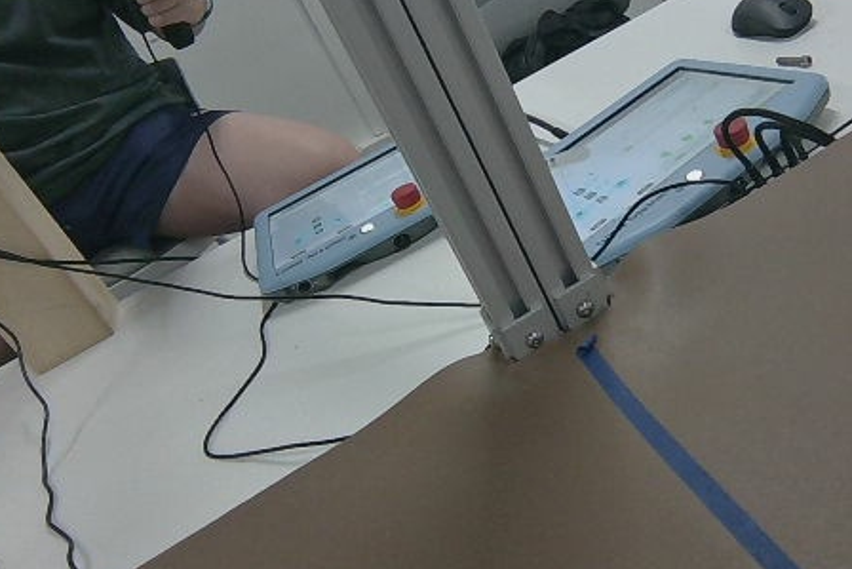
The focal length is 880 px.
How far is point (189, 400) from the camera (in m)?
0.786
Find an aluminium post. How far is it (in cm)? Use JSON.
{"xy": [499, 202], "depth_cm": 44.4}
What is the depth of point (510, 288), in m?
0.459
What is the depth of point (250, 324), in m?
0.867
